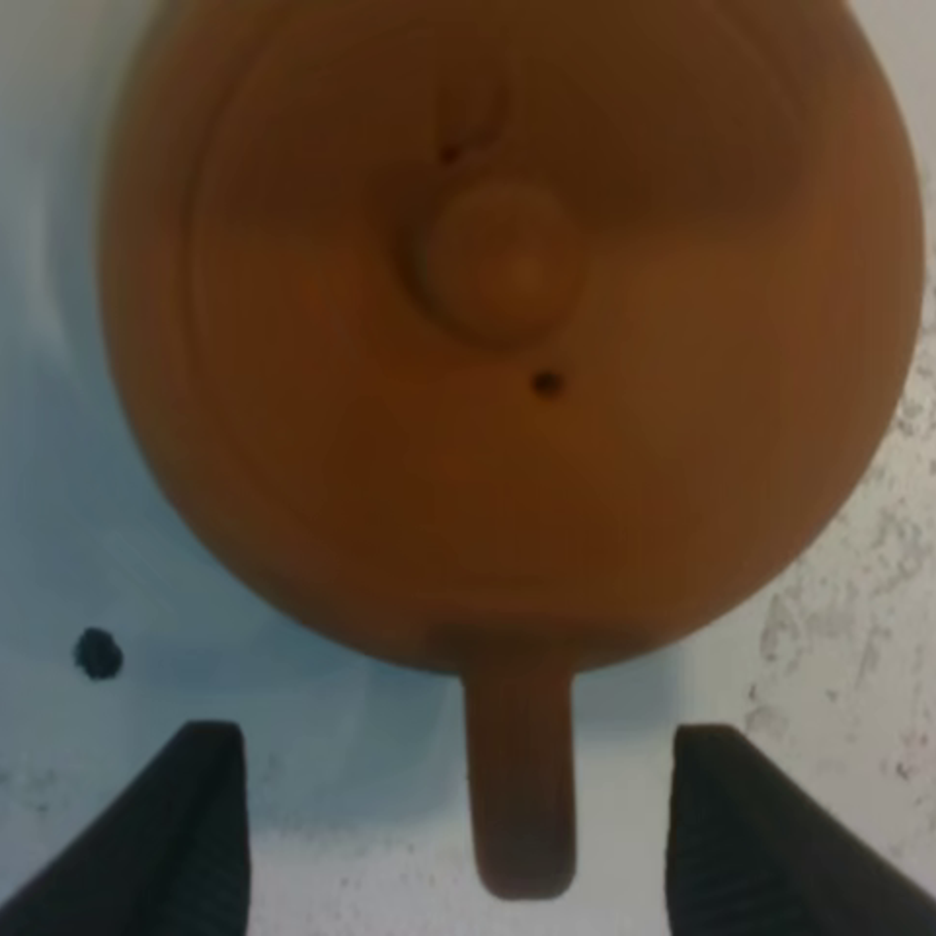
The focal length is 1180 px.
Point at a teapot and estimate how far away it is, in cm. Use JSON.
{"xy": [504, 312], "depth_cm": 10.3}
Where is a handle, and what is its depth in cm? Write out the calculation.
Position in the image: (519, 782)
Edge pixels: (469, 781), (574, 779)
Size in pixels = √((574 − 469)² + (781 − 779)²) = 105 px
True size ≈ 1.1 cm
Depth = focal length × true size ÷ size in pixels = 1180 × 1.1 ÷ 105 = 12.4 cm
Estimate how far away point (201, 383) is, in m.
0.112
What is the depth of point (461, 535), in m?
0.111
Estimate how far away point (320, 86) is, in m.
0.105
